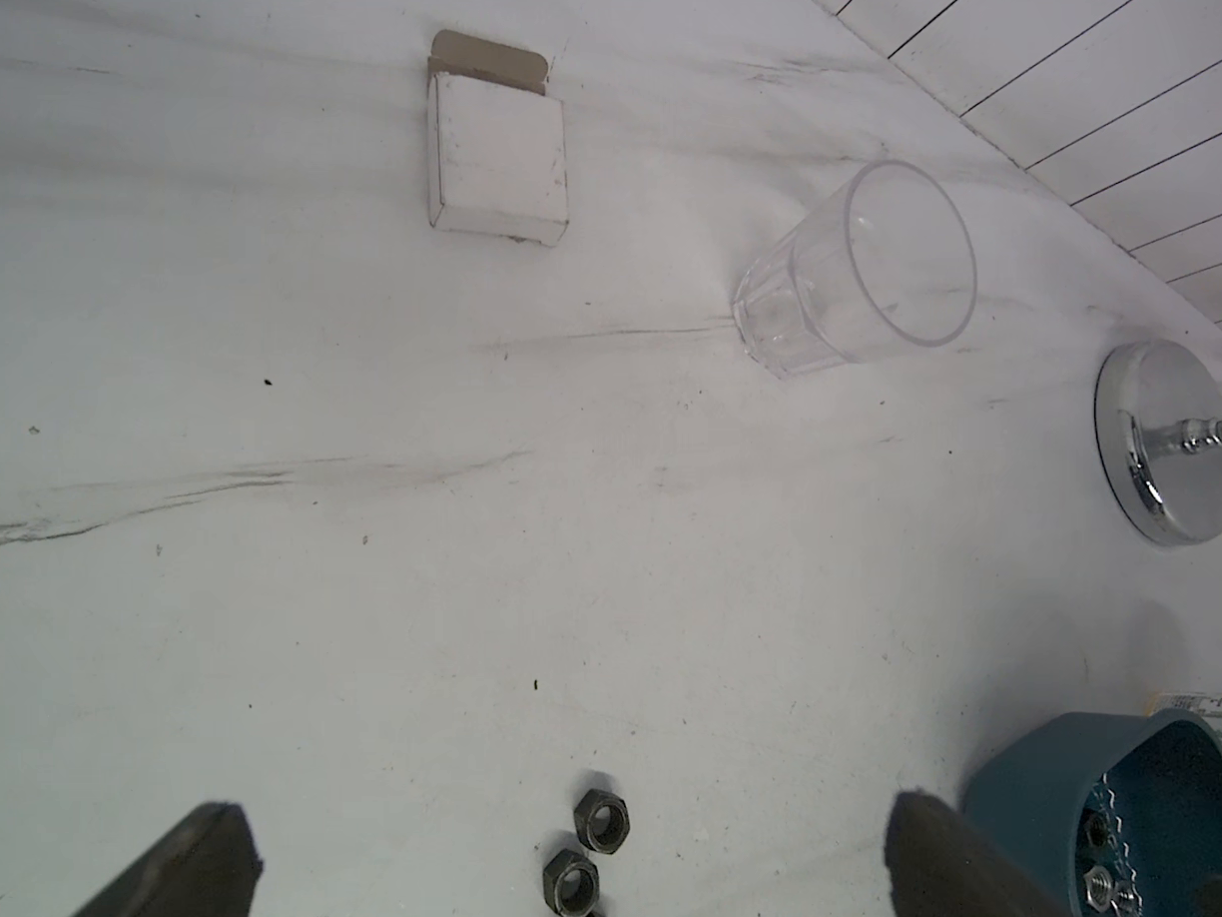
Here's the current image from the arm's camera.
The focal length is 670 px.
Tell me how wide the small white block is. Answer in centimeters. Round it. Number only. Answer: 6
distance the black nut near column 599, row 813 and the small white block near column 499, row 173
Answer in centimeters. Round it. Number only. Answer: 27
